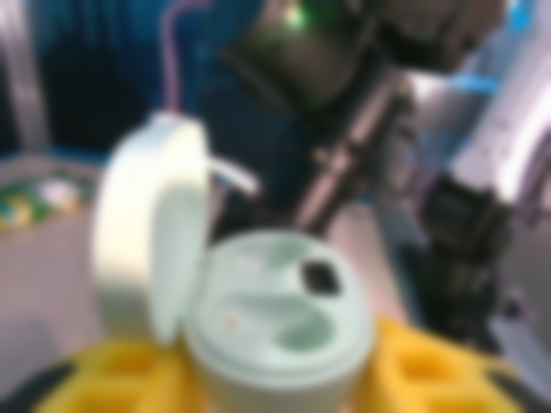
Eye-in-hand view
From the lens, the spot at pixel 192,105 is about 686 mm away.
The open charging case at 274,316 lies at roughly 70 mm from the camera.
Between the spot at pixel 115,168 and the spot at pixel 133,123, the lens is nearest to the spot at pixel 115,168.
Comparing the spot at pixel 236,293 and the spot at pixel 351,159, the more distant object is the spot at pixel 351,159.
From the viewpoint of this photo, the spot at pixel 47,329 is 319 mm away.
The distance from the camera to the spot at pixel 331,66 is 160 mm.
